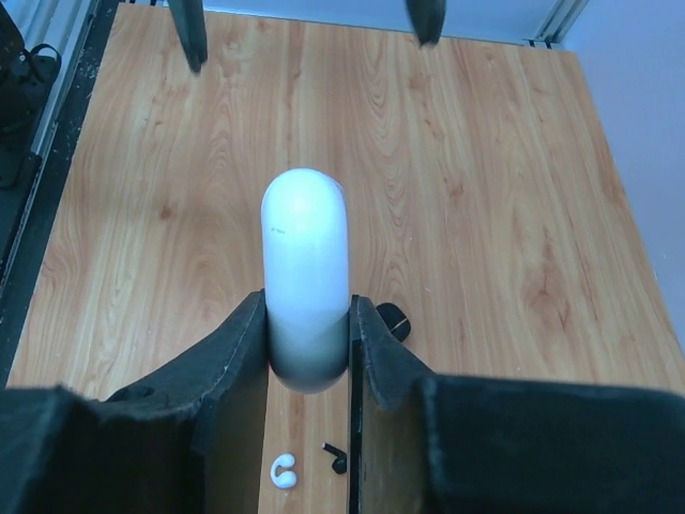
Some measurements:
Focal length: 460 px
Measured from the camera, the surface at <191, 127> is 56.3 centimetres away.
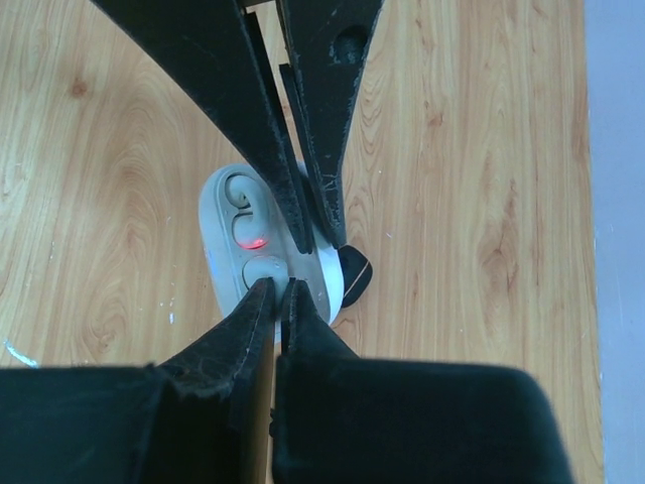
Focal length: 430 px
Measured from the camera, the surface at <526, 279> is 50.2 centimetres away.
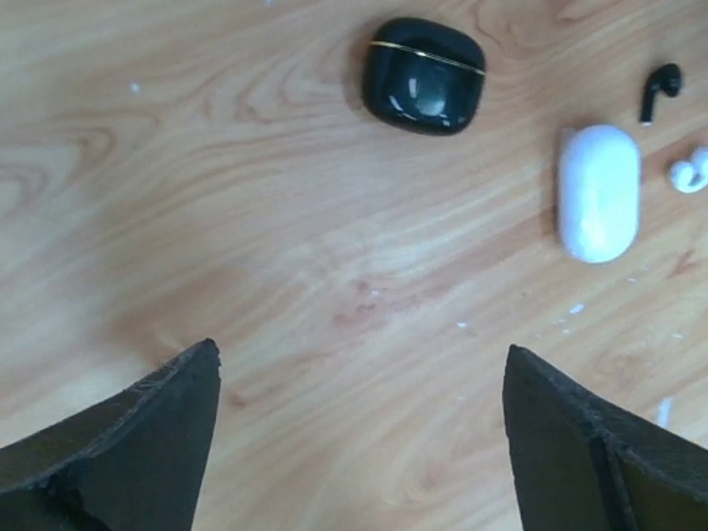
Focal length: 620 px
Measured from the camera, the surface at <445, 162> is 29.1 centimetres away.
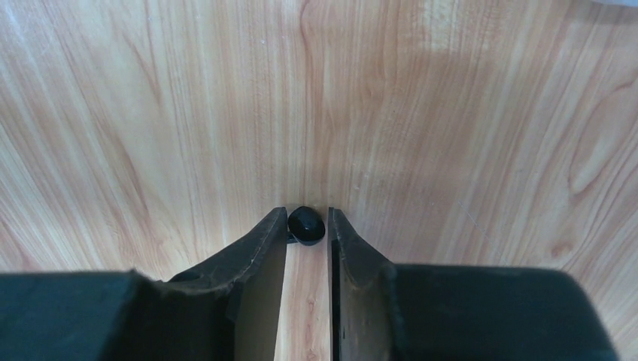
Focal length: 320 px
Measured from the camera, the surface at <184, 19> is 11.7 centimetres away.
